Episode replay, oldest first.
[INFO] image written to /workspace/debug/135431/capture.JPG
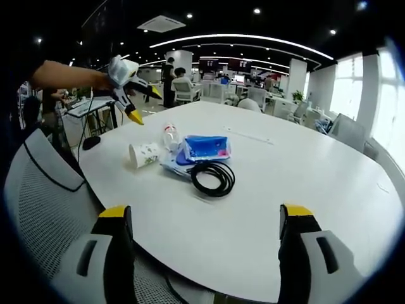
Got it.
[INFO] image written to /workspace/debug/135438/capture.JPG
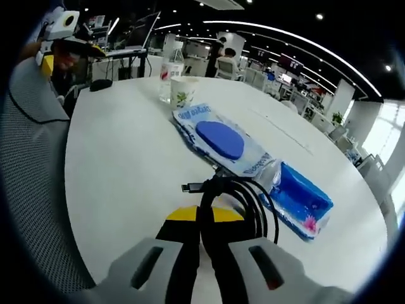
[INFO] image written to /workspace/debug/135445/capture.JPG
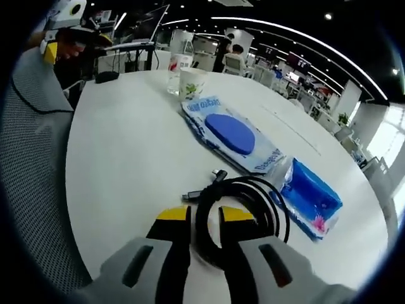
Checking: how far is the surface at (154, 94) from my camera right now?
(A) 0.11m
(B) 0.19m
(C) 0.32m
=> C
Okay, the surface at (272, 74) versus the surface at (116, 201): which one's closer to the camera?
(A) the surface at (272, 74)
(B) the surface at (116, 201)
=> B
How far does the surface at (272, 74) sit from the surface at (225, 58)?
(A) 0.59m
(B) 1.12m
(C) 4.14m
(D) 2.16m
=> B
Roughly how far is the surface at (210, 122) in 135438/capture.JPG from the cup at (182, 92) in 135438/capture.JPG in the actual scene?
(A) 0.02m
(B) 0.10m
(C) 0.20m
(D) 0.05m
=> B
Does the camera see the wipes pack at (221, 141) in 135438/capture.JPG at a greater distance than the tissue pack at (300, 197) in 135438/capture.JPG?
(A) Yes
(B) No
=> A
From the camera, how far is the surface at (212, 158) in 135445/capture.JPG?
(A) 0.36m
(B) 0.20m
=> B
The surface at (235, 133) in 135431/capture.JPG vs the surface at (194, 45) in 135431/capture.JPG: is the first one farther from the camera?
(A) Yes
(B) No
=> B
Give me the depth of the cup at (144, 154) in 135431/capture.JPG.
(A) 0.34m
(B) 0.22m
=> A
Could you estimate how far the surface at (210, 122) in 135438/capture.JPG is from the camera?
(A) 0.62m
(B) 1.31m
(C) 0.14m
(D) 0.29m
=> D
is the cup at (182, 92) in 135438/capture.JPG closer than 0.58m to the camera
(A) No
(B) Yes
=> B
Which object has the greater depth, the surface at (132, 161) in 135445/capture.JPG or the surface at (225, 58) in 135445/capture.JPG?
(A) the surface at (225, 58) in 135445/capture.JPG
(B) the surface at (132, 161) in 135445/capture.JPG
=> A
